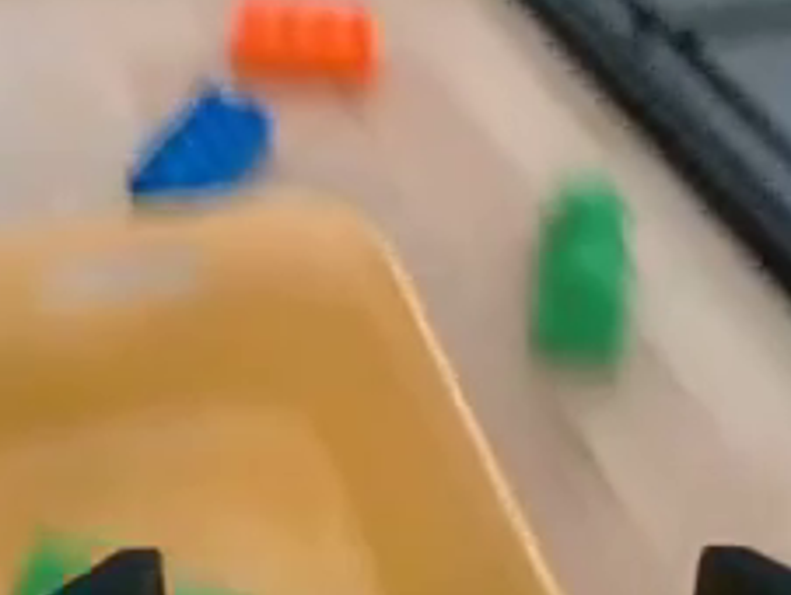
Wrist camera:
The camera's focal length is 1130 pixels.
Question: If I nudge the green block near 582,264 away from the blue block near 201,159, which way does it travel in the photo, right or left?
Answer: Right

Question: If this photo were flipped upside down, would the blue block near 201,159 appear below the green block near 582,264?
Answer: Yes

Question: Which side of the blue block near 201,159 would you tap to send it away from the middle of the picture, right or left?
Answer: Right

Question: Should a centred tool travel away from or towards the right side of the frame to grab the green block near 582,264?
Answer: Towards

